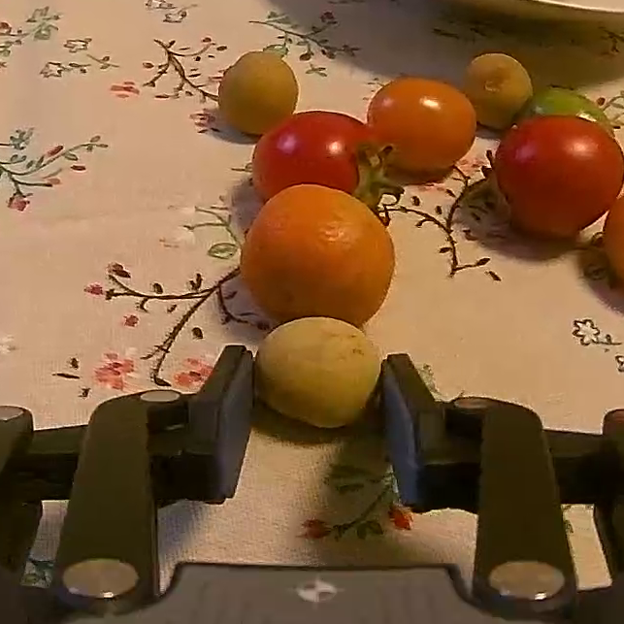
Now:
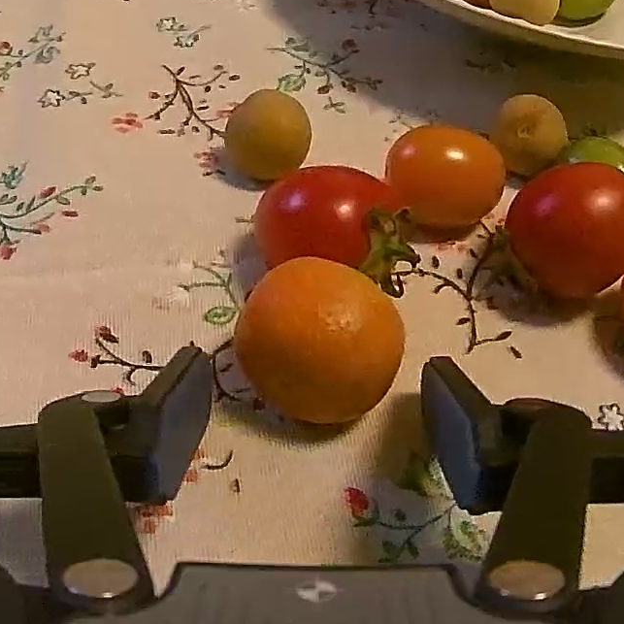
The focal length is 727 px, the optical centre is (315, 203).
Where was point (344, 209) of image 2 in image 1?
[334, 146]
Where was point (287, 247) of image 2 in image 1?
[284, 180]
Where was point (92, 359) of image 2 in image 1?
[107, 292]
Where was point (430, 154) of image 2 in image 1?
[407, 104]
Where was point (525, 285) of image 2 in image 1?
[504, 218]
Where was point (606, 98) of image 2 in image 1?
[568, 59]
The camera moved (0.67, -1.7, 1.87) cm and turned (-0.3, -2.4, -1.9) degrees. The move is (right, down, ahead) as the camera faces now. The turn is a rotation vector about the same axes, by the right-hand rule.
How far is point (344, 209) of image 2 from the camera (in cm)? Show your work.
Same point in image 1: (334, 146)
Lens distortion: small
With the camera's turn undone = (334, 146) rotated by (0.3, 2.4, 1.9) degrees = (366, 143)
Parallax in y = 143 - 209 = -66 px
Pixels from centre = 143 - 203 = -60 px
Depth = (focal length · move down - pixels from centre · move ahead) / parallax = (727 · (-1.7) - (-60) · 1.87) / (-66) = (-1235.9 - (-112.2)) / (-66) = -1123.7 / (-66) = 17.0 cm
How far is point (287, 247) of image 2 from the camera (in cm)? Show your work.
Same point in image 1: (284, 180)
Lens distortion: small
With the camera's turn undone = (284, 180) rotated by (0.3, 2.4, 1.9) degrees = (315, 176)
Parallax in y = 176 - 247 = -71 px
Pixels from centre = 176 - 203 = -27 px
Depth = (focal length · move down - pixels from centre · move ahead) / parallax = (727 · (-1.7) - (-27) · 1.87) / (-71) = (-1235.9 - (-50.49)) / (-71) = -1185.41 / (-71) = 16.7 cm
